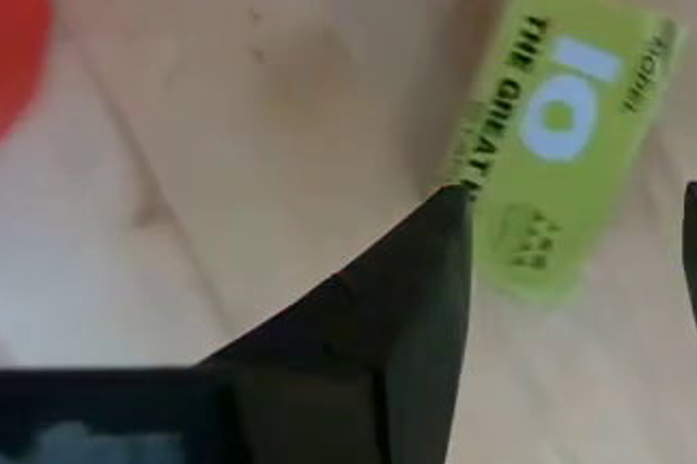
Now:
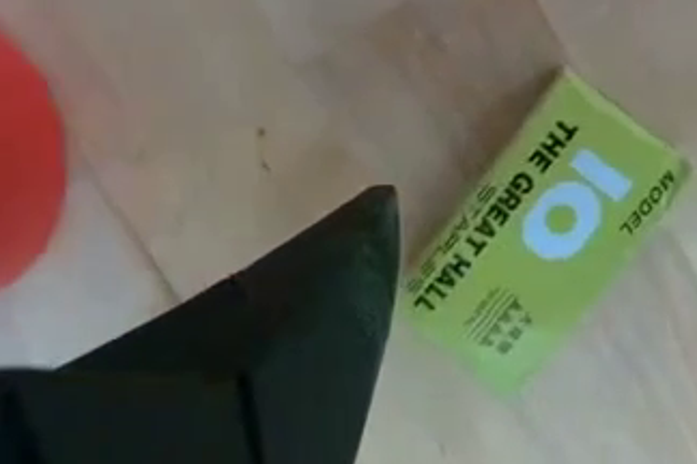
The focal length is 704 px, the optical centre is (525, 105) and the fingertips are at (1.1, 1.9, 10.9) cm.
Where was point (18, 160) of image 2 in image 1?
out of view
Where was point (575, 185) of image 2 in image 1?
[563, 78]
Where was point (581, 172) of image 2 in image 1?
[566, 63]
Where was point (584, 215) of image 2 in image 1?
[580, 108]
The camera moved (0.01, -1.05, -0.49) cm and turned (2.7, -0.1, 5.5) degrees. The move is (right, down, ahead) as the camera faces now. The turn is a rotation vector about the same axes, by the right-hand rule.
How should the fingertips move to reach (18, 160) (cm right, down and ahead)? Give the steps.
Same point in image 1: out of view, so can't triangulate
Depth ~ 11.7 cm
Right of the camera ~ -8.6 cm
Down from the camera ~ 0.9 cm
Offset = (right, down, depth) - fingertips = (-8.6, 0.9, 11.7) - (1.1, 1.9, 10.9) = (-9.7, -1.0, 0.8) cm
Would the fingertips close on that exact spot? no
